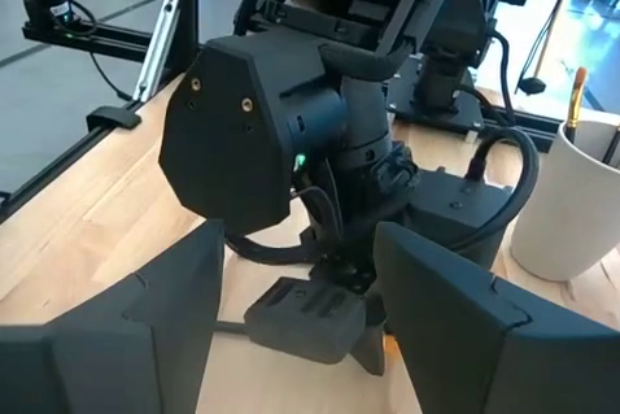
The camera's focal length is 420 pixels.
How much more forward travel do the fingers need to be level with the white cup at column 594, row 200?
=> Roughly 184 millimeters.
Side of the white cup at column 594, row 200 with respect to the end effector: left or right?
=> Right.
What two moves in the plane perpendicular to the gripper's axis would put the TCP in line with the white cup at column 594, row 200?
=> 228 millimeters to the right, then 62 millimeters down.
